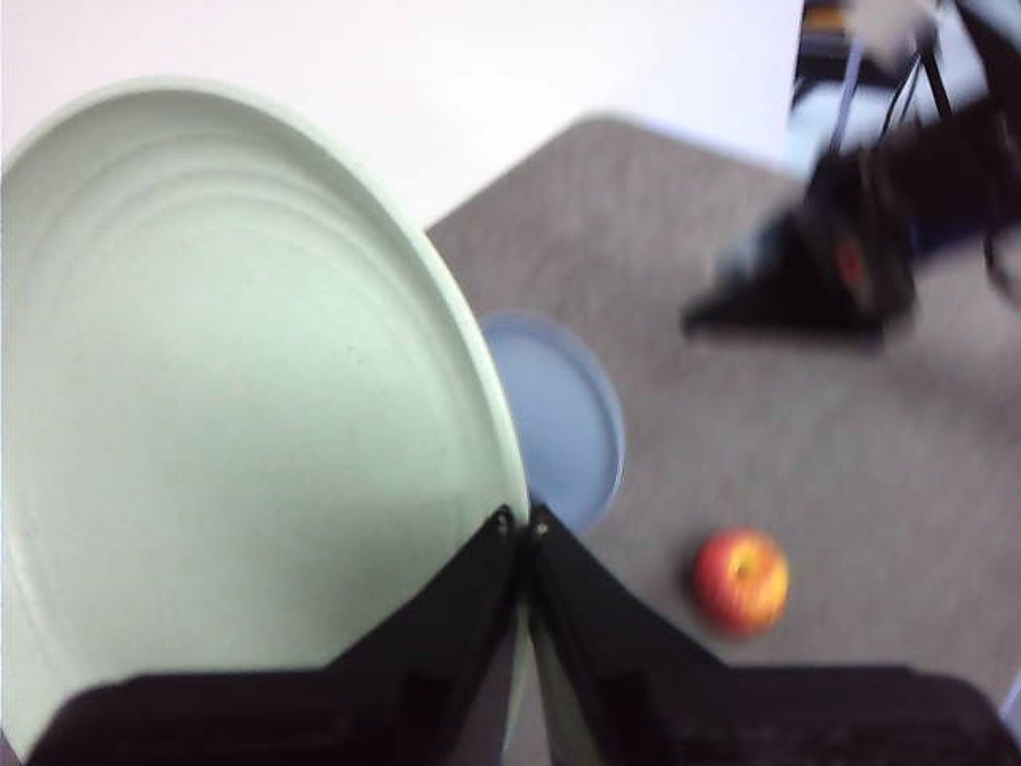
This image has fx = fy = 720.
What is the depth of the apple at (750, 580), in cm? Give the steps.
Real size ~ 7.4 cm
Endpoints: (693, 580), (788, 580)
Apparent size = 788 - 693 = 95 px
Depth = focal length * real size / apparent size = 720 * 7.4 / 95 = 56.1 cm
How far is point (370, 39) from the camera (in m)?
0.797
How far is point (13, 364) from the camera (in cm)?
19.5
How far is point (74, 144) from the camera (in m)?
0.170
